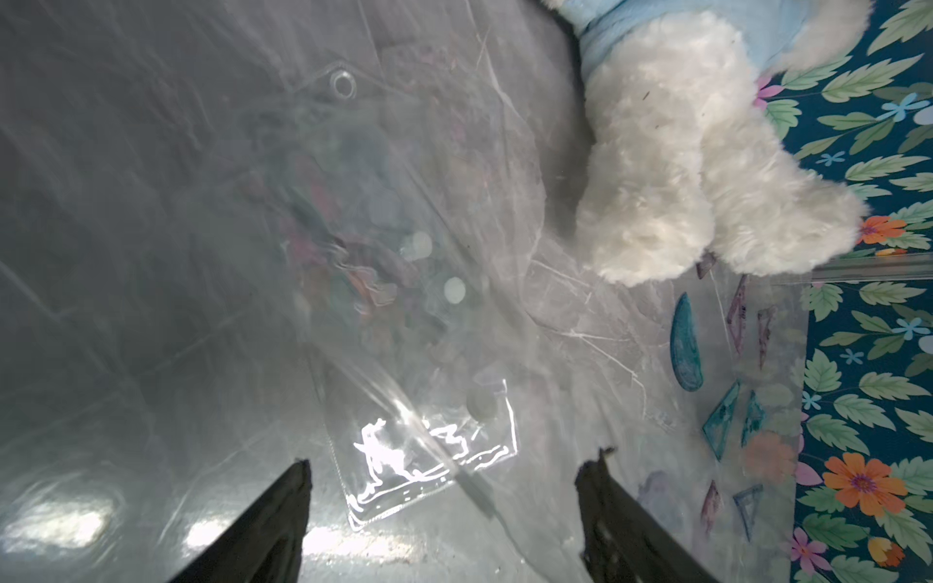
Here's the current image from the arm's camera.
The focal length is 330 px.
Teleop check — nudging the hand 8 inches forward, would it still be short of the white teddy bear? No
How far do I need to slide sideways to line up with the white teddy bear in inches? 5.3 right
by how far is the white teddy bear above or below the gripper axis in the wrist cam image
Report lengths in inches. 2.3 up
